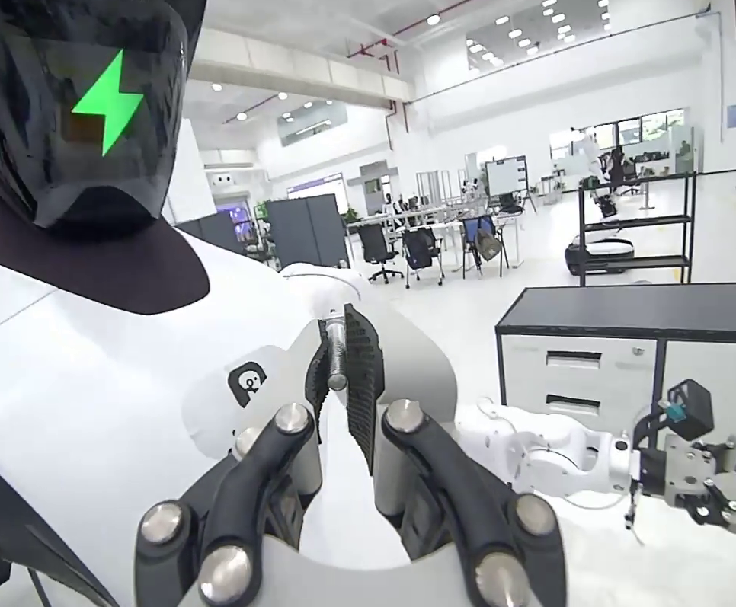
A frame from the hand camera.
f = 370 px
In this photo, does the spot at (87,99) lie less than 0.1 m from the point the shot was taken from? no
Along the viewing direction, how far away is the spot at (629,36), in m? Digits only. 5.049
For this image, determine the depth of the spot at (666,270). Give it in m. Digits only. 2.661
